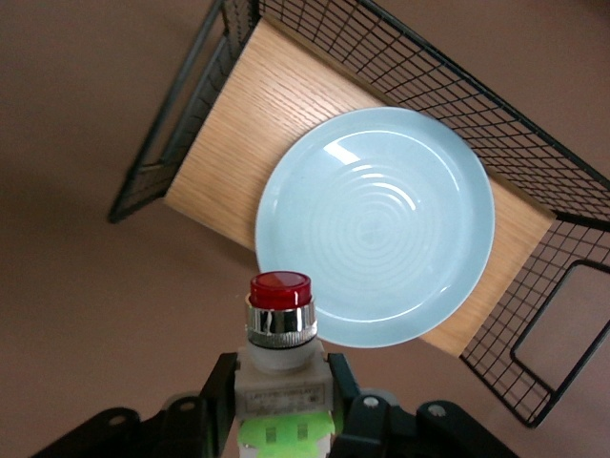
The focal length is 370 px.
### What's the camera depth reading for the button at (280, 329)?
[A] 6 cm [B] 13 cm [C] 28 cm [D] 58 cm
[B] 13 cm

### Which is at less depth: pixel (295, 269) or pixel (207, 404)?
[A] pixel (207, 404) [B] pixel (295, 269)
[A] pixel (207, 404)

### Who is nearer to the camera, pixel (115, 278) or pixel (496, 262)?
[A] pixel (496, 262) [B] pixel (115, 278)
[A] pixel (496, 262)

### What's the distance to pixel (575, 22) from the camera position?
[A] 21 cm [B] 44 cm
[B] 44 cm

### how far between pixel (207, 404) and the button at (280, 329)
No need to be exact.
3 cm

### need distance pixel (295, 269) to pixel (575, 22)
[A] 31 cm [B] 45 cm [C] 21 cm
[B] 45 cm

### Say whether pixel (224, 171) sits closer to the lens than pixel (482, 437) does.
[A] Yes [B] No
[B] No

